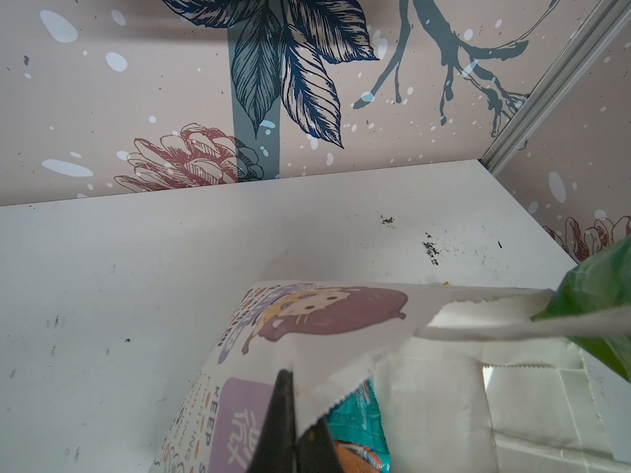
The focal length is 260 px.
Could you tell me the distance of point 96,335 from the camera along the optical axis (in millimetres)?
322

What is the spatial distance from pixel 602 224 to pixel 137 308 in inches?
33.09

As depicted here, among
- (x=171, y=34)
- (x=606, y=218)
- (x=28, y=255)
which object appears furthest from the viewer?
(x=606, y=218)

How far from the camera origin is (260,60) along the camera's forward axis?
1.305 feet

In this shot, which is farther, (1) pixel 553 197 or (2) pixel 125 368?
(1) pixel 553 197

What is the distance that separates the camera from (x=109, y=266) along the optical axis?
1.235 feet

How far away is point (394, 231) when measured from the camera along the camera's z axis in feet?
1.716

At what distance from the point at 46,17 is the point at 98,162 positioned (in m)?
0.194

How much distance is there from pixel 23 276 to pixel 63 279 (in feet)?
0.180

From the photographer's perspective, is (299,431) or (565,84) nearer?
(299,431)

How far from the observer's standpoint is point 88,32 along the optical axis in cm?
30.2

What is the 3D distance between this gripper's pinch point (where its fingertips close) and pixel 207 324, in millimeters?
306

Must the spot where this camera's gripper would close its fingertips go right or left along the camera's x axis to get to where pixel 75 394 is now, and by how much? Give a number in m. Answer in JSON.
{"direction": "left", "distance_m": 0.269}

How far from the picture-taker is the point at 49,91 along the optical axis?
12.93 inches

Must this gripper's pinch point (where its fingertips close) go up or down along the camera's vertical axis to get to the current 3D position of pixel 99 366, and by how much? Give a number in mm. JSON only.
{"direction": "down", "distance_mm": 101}

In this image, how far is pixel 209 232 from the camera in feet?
1.459

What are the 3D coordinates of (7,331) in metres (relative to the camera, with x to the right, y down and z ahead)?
(-0.391, 0.113, 0.303)

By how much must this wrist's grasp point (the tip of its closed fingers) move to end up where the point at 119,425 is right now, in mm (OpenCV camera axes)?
(-209, 148, 184)

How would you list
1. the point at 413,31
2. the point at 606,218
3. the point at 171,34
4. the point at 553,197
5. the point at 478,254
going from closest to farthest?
1. the point at 171,34
2. the point at 413,31
3. the point at 478,254
4. the point at 606,218
5. the point at 553,197

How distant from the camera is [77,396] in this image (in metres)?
0.284

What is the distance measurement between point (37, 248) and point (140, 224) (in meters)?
0.145

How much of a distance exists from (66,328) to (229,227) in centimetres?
25.6

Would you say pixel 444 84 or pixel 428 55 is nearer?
pixel 428 55

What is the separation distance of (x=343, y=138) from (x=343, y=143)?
0.011m

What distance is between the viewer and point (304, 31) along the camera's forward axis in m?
0.391

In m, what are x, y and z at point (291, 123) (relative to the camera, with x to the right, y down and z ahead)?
(-0.047, -0.199, 0.494)

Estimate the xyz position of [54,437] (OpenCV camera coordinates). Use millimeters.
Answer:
(-279, 201, 261)
